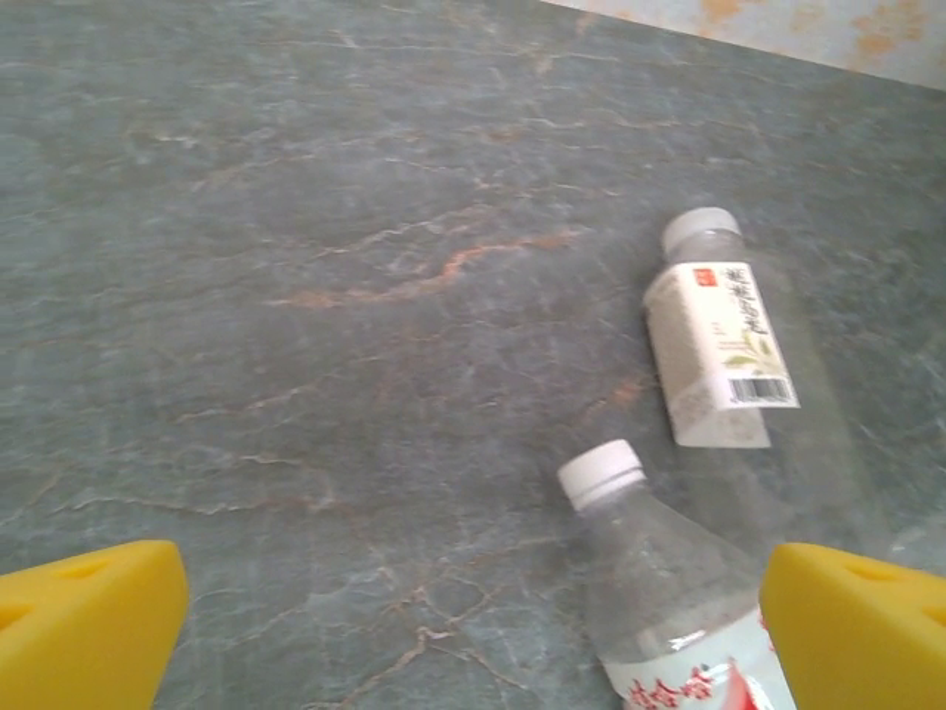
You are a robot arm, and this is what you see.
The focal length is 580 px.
I'd like to know the width of the white cap located at [609, 466]. Report lengths in metres.
=> 0.018 meters
Guess the length of the white cap located at [609, 466]. Report lengths in metres.
=> 0.031 meters
Which is more close to camera, the bottle located at [677, 635] or the white cap located at [609, 466]?
=> the bottle
